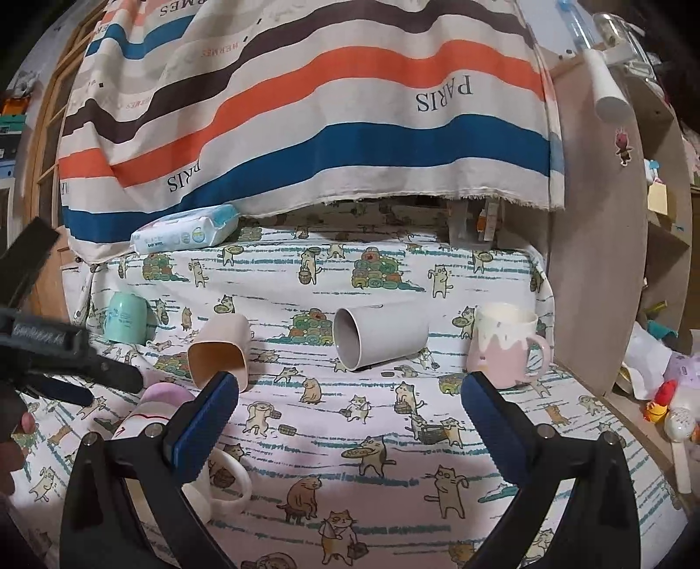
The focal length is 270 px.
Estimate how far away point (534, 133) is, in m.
0.28
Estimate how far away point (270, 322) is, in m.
0.43
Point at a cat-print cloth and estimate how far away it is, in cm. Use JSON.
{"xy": [370, 469], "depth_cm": 18.1}
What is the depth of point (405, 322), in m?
0.34
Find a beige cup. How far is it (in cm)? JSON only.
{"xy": [229, 338], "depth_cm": 27.1}
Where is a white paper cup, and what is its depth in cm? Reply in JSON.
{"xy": [377, 332], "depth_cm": 31.8}
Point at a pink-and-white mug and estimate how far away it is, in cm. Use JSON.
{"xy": [504, 335], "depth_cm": 26.5}
